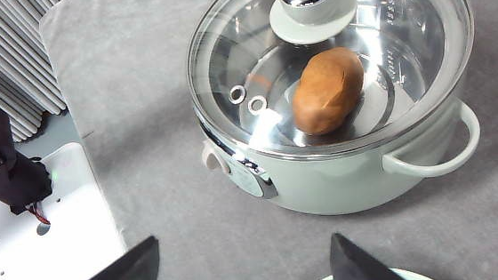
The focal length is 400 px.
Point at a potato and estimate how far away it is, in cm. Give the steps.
Location: (327, 94)
Edge pixels: (312, 134), (344, 48)
Apparent size = sqrt((344 - 312)^2 + (134 - 48)^2) = 92 px
Real size ≈ 8.8 cm
Depth = focal length * real size / apparent size = 400 * 8.8 / 92 = 38.3 cm
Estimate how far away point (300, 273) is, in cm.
39.3
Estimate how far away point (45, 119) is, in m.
1.762
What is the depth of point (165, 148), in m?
0.512
